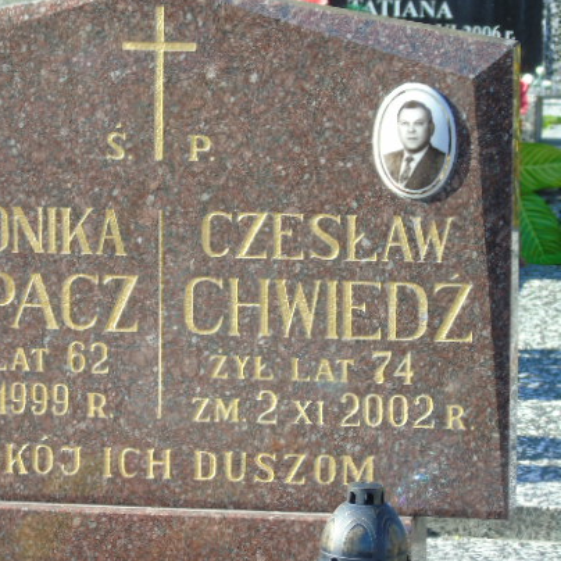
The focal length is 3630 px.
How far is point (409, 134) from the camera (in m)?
3.844
